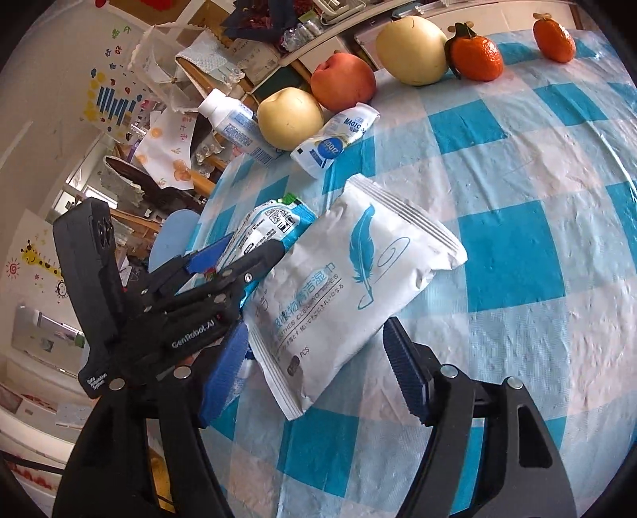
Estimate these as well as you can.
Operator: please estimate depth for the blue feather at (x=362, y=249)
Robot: Around 12.2 centimeters.
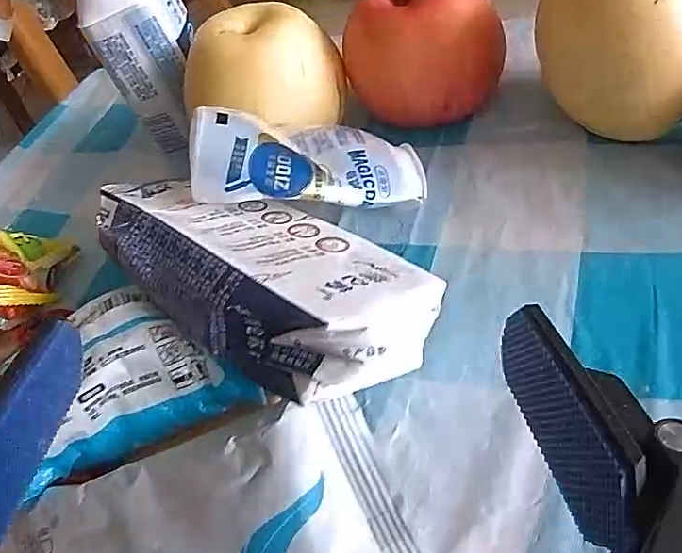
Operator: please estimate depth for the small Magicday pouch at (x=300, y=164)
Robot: Around 20.0 centimeters.
